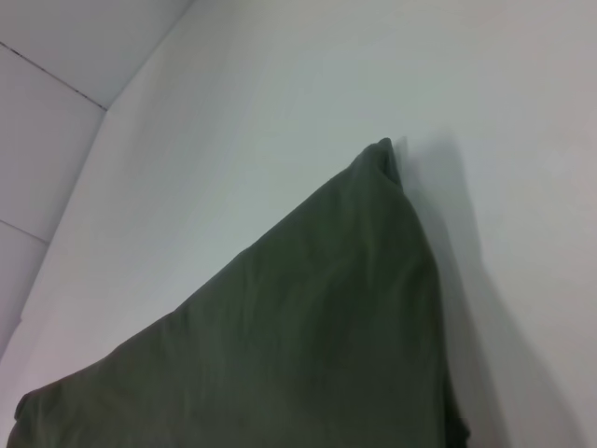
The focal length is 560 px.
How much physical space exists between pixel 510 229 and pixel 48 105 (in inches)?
48.21

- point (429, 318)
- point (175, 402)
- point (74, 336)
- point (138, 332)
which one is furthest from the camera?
point (74, 336)

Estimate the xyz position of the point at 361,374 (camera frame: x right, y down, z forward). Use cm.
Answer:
(2.8, 7.1, 27.1)

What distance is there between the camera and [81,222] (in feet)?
3.221

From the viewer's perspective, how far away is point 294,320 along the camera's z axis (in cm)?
32.3

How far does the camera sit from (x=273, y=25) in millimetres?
673

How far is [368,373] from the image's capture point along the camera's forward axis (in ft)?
0.881

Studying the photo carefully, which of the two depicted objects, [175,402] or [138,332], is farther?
[138,332]

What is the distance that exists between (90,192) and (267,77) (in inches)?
22.78

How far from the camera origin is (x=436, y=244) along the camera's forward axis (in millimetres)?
283

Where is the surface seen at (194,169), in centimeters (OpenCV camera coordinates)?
(-12.4, -6.5, 64.3)

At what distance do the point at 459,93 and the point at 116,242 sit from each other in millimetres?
548

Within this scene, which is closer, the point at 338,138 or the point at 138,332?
the point at 338,138

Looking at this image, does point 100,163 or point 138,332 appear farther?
point 100,163

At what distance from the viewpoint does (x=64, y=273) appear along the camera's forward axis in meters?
0.896

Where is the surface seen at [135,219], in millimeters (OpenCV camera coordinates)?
(-216, -9, 729)

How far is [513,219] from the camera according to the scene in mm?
252

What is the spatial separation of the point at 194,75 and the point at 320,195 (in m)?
0.558

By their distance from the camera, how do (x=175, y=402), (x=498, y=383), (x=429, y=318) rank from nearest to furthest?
(x=498, y=383) → (x=429, y=318) → (x=175, y=402)

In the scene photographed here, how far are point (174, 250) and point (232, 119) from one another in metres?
0.163

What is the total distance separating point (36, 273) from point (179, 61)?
490mm

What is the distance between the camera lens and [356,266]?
1.012 feet

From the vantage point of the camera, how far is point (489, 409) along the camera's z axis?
222mm
